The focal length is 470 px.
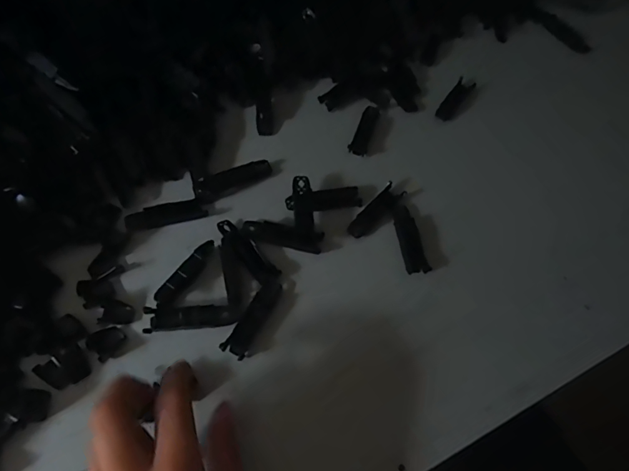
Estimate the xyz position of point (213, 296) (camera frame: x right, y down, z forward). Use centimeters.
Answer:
(-7.6, 4.6, 34.7)

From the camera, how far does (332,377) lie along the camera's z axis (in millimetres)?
327

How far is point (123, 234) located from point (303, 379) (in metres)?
0.18

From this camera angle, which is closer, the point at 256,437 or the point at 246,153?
the point at 256,437

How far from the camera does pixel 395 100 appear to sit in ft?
1.59

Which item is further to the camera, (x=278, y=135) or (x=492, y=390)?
(x=278, y=135)

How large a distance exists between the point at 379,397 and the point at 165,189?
0.24 metres

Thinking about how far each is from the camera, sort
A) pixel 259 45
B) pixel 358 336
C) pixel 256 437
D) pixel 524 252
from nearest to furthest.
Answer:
1. pixel 256 437
2. pixel 358 336
3. pixel 524 252
4. pixel 259 45

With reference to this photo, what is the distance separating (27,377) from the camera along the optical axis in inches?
11.61

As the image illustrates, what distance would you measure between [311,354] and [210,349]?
0.233 ft

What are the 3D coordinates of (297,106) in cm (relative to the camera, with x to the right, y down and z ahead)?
(-1.7, -12.6, 46.3)

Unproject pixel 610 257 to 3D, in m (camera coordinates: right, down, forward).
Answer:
(0.529, 0.040, 0.886)

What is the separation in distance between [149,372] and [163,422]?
96 millimetres

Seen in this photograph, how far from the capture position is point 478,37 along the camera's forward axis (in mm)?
565

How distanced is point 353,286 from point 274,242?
0.07 metres

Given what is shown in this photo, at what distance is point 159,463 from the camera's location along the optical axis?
216mm

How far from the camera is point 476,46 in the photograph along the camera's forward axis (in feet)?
1.84

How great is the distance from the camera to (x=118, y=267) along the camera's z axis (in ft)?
1.16

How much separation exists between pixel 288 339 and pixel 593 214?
74.2 cm

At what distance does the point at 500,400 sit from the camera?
0.34 metres

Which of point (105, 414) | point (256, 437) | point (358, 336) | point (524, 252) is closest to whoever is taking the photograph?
point (105, 414)

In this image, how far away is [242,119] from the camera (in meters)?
0.45
